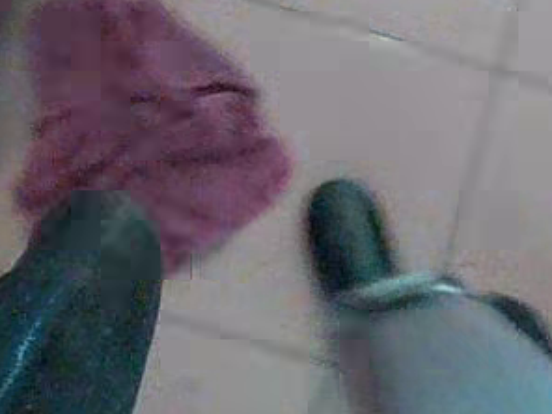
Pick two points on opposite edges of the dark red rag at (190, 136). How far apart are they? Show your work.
Physical size ≈ 22.5 cm
Edge pixels: (31, 123), (282, 144)
Size in the image = √((282 - 31)² + (144 - 123)²) = 252 px
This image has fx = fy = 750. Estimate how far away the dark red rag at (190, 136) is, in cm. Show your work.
Distance = focal length × physical size / size in the image = 750 × 22.5 / 252 = 67.0 cm
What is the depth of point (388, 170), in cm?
67.7
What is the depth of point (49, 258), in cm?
7.9
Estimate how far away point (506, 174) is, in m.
0.677
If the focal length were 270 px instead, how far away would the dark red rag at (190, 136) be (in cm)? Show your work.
Distance = focal length × physical size / size in the image = 270 × 22.5 / 252 = 24.1 cm
